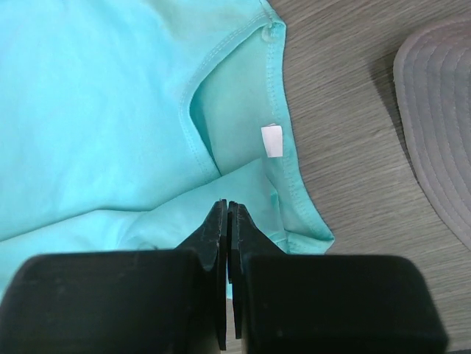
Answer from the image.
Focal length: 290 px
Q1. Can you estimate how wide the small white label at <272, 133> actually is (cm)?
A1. About 1.5 cm across.

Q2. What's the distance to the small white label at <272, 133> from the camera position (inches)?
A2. Depth: 9.1 in.

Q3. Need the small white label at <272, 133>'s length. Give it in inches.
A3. Estimated 1.0 in.

